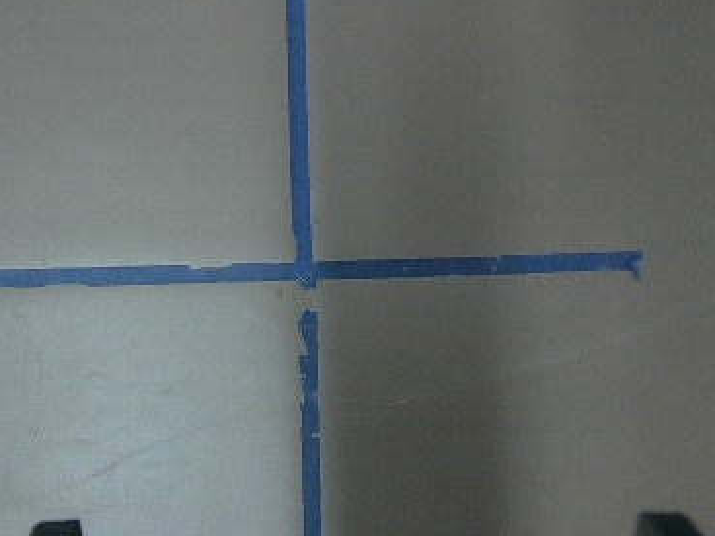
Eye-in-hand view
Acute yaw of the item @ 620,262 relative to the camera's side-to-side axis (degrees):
0
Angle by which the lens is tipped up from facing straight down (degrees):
7
